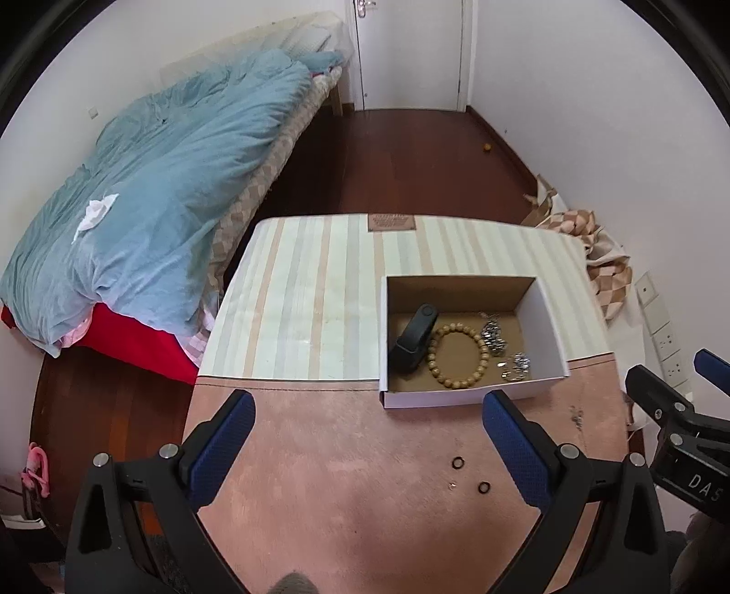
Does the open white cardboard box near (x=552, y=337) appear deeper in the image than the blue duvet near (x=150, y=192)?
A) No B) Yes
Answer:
A) No
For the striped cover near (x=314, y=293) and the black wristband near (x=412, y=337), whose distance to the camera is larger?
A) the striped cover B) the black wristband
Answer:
A) the striped cover
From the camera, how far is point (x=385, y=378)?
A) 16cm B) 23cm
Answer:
B) 23cm
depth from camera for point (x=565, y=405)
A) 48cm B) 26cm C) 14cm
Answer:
B) 26cm
